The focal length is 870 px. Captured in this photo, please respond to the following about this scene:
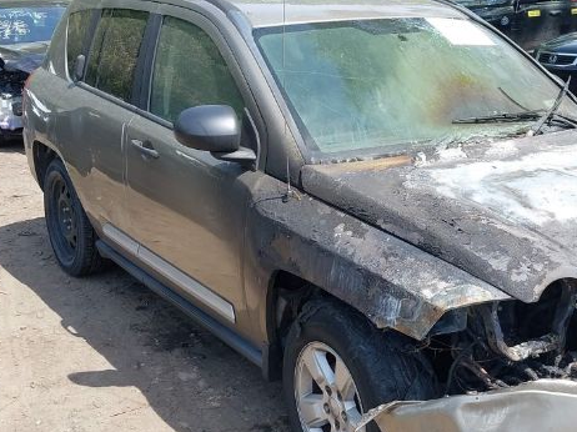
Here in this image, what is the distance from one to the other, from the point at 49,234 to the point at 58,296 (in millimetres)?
686

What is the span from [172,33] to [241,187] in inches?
46.3

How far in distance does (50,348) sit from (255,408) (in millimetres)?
1478

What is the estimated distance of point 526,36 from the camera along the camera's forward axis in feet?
53.6

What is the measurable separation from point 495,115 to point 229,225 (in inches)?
53.2

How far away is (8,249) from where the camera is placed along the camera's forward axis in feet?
22.9

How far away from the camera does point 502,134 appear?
396 cm

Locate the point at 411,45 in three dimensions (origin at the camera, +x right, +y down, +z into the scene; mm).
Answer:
(596, -824, 4215)

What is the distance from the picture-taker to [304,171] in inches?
141

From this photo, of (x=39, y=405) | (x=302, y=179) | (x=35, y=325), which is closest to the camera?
(x=302, y=179)

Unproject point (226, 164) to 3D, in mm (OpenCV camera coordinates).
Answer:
(-271, -228, 3899)

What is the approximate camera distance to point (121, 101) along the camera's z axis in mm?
4946

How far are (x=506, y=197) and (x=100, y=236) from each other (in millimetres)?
3086

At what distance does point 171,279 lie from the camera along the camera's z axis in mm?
4525

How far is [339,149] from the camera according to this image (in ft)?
12.1

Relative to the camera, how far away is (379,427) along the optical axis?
3.00m

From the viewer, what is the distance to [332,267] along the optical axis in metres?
3.18

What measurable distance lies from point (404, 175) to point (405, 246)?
1.63 feet

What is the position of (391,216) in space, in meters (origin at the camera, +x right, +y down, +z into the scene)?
(0.38, 0.00, 3.18)

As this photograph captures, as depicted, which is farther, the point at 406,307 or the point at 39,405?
the point at 39,405

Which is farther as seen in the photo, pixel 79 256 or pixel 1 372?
pixel 79 256

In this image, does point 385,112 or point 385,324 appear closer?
point 385,324

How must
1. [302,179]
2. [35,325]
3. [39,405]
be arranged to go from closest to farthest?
[302,179] < [39,405] < [35,325]
